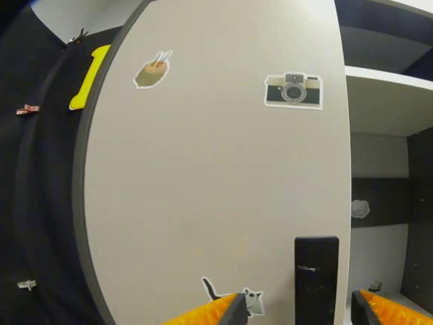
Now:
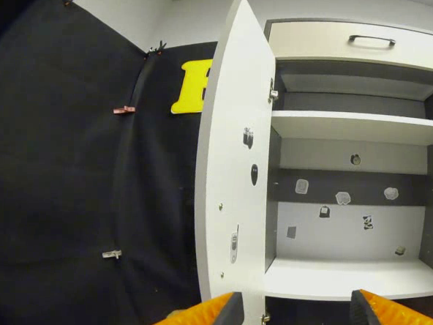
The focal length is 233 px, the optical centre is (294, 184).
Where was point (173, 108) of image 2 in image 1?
[72, 103]
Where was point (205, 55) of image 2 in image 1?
[120, 36]
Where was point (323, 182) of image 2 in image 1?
hidden
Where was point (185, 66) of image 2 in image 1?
[95, 52]
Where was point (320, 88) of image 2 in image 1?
hidden
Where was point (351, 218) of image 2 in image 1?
hidden
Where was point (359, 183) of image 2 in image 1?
hidden
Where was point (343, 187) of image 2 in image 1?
hidden
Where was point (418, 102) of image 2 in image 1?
hidden
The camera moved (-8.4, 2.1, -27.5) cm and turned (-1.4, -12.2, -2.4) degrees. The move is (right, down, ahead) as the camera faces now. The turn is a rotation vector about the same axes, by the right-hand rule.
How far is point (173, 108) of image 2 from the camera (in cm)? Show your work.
In image 1: (72, 103)
Lens distortion: too large to triangulate
Depth by eye ~ 88.9 cm
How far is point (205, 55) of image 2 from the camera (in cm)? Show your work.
In image 1: (120, 36)
Lens distortion: too large to triangulate
Depth by eye ~ 90.7 cm
